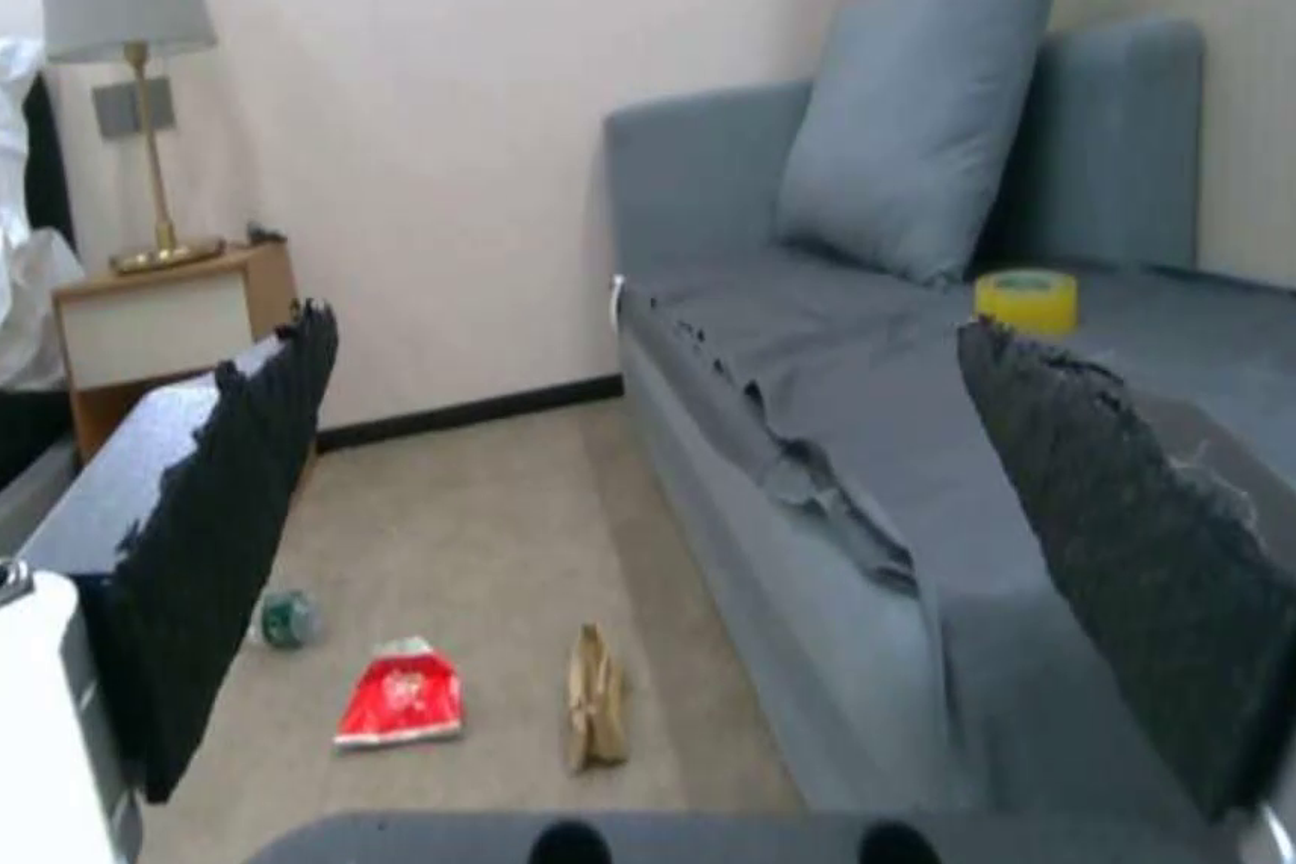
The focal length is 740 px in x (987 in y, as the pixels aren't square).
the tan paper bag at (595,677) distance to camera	96 centimeters.
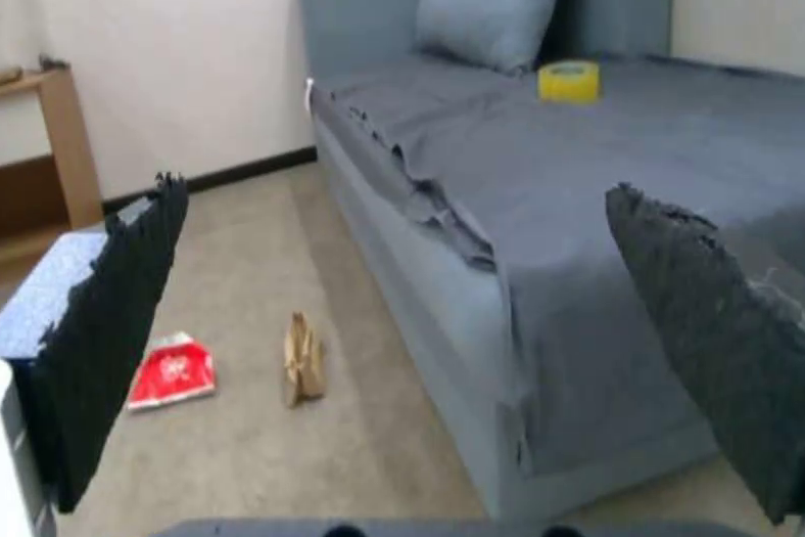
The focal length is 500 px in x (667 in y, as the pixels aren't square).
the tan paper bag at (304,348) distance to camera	98 centimeters.
